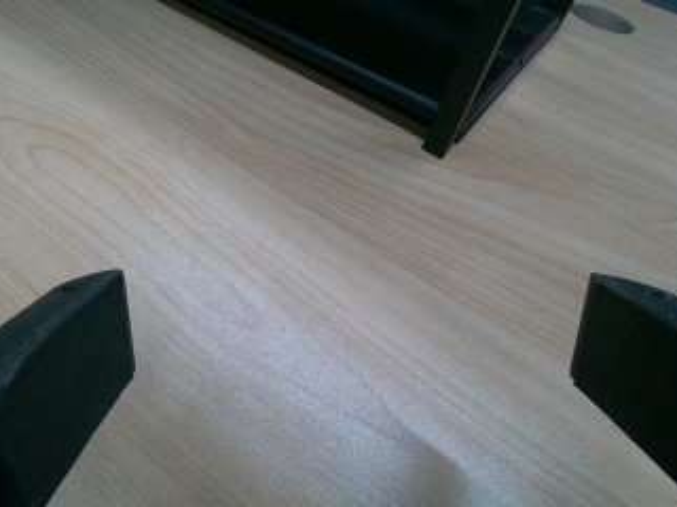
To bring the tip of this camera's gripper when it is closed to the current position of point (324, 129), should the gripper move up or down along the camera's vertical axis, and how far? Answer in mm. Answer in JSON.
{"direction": "up", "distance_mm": 89}

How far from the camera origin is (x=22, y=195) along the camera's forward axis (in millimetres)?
222

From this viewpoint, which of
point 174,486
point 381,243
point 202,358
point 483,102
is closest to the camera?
point 174,486

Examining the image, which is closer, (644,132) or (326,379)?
(326,379)

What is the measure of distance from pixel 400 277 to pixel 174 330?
113 millimetres

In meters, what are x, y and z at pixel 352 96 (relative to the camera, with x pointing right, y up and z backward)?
(0.009, 0.116, -0.338)

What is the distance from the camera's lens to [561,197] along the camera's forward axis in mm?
311

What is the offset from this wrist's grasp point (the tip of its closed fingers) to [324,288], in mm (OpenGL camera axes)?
(-9, -10, -112)

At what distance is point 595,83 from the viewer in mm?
436

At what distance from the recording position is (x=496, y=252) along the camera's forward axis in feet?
0.87

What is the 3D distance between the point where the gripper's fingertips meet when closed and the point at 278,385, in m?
0.09

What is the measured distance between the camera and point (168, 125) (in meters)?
0.28

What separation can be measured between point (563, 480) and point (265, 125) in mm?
247

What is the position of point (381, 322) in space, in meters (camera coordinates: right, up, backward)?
(0.020, -0.032, -0.219)

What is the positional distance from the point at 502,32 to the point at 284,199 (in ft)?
0.49

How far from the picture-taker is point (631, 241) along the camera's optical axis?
297 mm

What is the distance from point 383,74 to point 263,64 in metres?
0.09

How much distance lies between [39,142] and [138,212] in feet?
0.26

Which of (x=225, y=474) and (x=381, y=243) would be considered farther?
(x=381, y=243)

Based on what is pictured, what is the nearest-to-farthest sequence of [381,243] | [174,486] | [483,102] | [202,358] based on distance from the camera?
[174,486]
[202,358]
[381,243]
[483,102]

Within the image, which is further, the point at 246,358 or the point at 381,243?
the point at 381,243

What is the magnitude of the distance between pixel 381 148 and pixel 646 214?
18.3 cm

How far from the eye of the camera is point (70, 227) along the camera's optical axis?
0.22 m

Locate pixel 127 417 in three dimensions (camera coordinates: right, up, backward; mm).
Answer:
(-79, -61, -167)

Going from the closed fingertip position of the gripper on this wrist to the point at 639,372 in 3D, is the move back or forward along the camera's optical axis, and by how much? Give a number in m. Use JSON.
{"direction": "back", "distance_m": 0.027}

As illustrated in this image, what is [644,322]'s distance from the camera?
8.4cm

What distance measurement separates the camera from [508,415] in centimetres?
20.2
